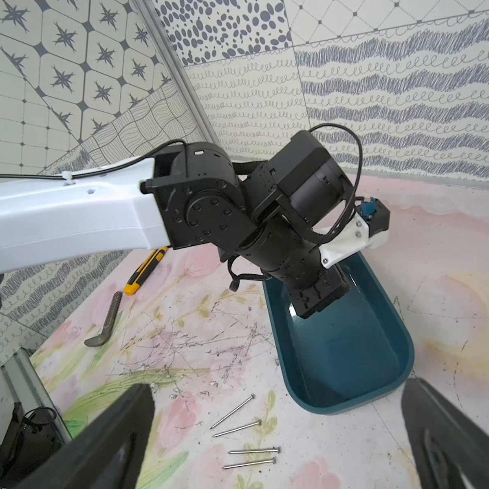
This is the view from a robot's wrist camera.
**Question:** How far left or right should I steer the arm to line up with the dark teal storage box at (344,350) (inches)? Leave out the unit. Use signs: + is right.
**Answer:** +4.0

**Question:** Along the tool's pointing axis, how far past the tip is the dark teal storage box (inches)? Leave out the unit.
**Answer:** 9.2

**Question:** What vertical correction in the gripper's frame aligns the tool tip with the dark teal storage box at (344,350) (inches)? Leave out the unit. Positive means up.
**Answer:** -9.1

